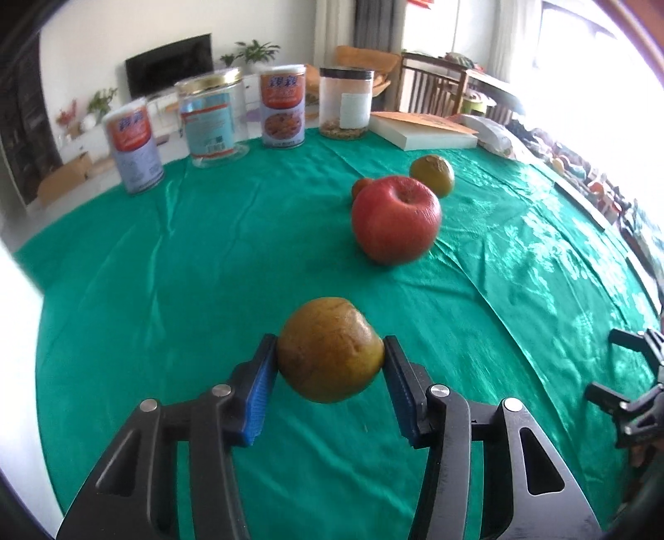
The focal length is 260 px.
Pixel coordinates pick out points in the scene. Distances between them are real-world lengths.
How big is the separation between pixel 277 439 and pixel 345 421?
0.038 m

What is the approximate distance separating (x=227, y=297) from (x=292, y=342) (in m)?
0.093

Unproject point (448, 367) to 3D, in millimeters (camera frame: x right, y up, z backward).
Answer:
(77, -59, -144)

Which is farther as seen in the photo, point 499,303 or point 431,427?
point 499,303

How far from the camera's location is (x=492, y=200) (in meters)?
0.278

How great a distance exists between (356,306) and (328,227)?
3.24 inches

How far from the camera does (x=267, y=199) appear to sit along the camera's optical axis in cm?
24.5

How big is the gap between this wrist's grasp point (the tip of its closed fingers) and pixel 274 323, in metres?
0.046

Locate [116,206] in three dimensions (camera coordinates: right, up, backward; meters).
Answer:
(-0.282, 0.091, -0.244)

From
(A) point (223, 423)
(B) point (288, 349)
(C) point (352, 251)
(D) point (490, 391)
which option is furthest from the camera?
(C) point (352, 251)

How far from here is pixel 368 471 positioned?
0.345ft

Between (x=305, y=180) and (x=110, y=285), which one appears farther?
(x=305, y=180)

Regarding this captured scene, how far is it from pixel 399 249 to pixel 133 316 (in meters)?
0.202

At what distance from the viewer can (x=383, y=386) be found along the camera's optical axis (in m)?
0.138

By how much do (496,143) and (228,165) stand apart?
49.4 centimetres

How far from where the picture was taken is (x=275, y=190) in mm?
256

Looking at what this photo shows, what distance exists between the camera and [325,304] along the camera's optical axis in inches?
4.15

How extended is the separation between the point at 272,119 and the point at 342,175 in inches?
5.21

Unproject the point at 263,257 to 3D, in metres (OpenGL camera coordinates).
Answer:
(-0.051, 0.014, -0.196)

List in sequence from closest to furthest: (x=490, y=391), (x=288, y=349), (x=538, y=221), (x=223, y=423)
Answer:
1. (x=223, y=423)
2. (x=288, y=349)
3. (x=490, y=391)
4. (x=538, y=221)

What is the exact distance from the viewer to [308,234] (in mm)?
215

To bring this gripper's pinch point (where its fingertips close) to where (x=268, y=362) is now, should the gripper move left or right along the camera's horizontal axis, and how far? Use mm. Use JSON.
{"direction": "left", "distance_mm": 23}

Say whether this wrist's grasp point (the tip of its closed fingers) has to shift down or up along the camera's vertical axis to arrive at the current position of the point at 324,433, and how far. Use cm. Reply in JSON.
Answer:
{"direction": "down", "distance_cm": 5.0}

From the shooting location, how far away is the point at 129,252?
0.193 meters

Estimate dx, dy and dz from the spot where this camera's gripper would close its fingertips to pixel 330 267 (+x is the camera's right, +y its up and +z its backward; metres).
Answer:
(0.001, 0.040, -0.062)

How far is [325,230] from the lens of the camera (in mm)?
219
